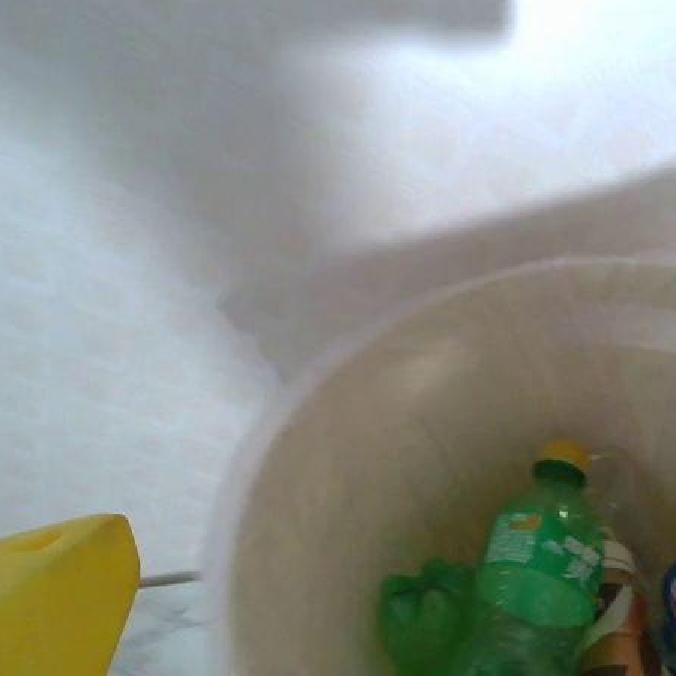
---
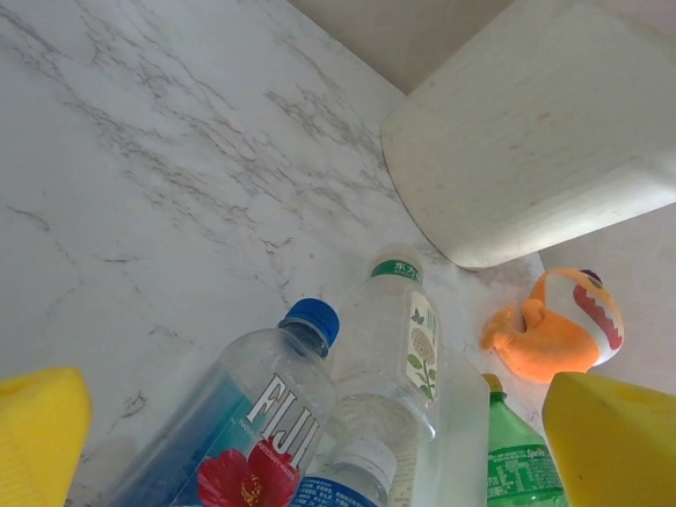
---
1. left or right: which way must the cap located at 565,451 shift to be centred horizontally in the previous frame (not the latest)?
left
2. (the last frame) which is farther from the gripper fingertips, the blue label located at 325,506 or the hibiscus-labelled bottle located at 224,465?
the blue label
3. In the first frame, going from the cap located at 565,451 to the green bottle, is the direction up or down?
down
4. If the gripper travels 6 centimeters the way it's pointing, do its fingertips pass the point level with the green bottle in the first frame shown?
no
